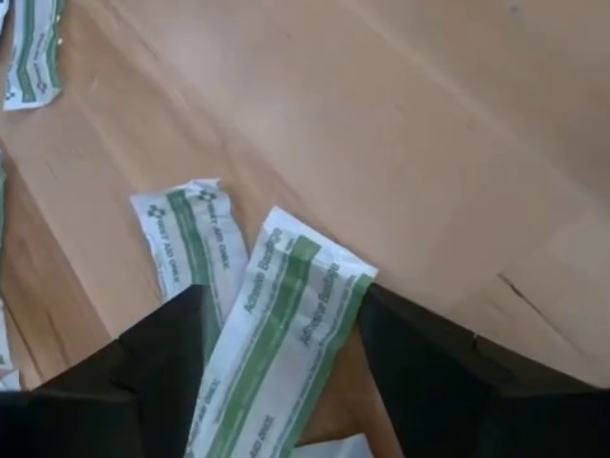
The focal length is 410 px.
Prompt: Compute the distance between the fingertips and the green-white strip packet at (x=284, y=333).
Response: 14 millimeters.

